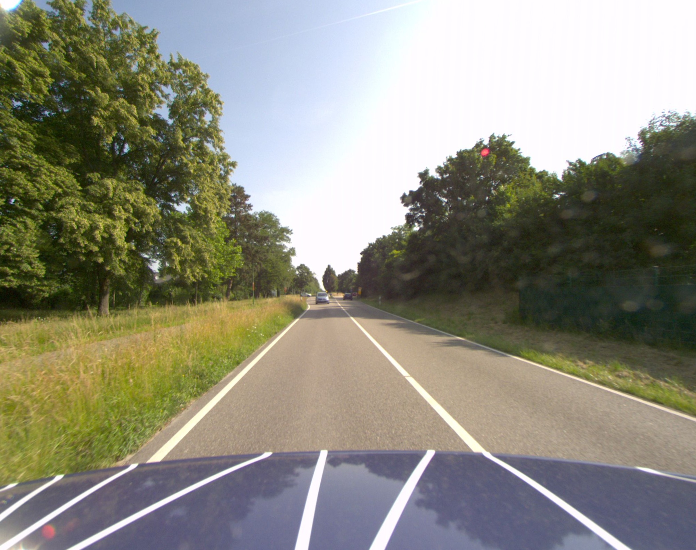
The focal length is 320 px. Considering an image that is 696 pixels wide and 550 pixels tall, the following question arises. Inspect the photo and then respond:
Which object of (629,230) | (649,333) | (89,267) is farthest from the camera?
(89,267)

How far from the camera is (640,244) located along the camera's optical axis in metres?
13.0

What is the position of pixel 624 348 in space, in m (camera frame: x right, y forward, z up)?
(6.58, 8.04, -1.80)

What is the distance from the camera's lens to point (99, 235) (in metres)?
14.3

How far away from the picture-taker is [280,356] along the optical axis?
315 inches

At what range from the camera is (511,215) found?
1876cm

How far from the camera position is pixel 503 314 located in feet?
53.5

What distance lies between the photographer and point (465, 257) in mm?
22186

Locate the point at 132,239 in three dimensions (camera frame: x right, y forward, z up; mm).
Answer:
(-14149, 19811, 2326)

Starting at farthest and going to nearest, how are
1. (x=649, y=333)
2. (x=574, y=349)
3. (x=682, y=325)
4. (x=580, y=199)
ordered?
(x=580, y=199)
(x=574, y=349)
(x=649, y=333)
(x=682, y=325)

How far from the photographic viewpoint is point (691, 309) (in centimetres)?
704

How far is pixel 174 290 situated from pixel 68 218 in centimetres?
2560

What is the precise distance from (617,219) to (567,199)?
2.10 metres

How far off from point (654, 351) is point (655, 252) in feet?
28.4

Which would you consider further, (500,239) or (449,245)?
(449,245)

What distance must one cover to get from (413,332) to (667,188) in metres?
10.7

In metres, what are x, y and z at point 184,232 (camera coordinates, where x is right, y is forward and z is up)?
(-10.82, 20.20, 2.76)

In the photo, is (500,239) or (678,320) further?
(500,239)

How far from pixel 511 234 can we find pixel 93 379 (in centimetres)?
1915

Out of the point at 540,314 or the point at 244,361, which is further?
the point at 540,314

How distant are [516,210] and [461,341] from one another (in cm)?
1135

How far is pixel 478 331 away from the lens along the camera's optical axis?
497 inches

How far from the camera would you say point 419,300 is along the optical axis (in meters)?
32.5
